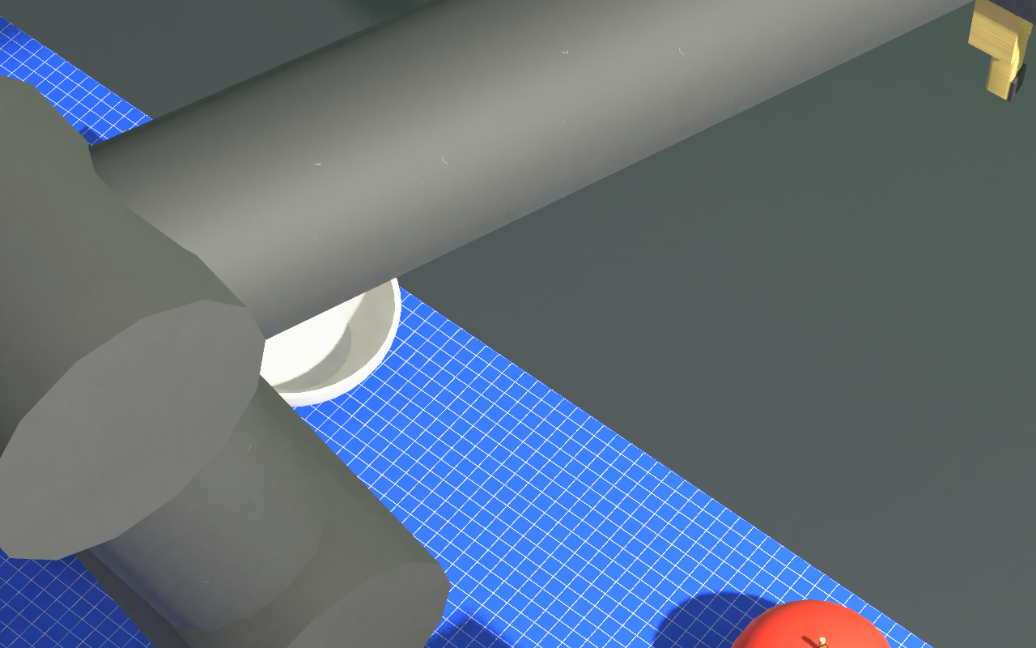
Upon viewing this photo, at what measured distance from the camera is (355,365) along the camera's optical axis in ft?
4.493

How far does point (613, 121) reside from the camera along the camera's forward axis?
3.091ft

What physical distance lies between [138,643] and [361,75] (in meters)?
0.466

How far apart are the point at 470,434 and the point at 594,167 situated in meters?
0.424

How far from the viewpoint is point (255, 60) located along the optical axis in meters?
2.282

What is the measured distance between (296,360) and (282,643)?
1.153 ft

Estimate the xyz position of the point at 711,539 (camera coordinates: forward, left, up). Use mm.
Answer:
(1328, -92, -102)

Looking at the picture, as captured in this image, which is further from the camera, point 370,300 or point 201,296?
point 370,300

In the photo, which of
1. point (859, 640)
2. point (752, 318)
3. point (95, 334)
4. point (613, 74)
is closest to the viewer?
point (95, 334)

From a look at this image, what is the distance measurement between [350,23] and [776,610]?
3.806ft

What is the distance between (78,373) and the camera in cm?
81.4

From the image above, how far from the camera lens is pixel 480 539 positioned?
1326mm

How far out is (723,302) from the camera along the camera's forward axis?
215.4cm

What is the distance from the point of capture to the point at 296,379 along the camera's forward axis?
1.370 meters

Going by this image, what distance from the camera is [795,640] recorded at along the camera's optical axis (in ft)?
3.993

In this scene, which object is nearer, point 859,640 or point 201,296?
point 201,296

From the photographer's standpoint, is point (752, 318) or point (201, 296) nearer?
point (201, 296)

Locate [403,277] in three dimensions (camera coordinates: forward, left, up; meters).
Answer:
(2.163, 0.089, 0.036)

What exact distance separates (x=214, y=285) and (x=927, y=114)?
4.860ft

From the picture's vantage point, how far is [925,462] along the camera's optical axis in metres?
2.076

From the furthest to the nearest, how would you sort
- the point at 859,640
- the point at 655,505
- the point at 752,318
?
the point at 752,318 → the point at 655,505 → the point at 859,640

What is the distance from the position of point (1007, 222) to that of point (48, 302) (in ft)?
4.857

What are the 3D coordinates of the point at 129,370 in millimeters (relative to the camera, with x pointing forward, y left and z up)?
(831, 116, -14)
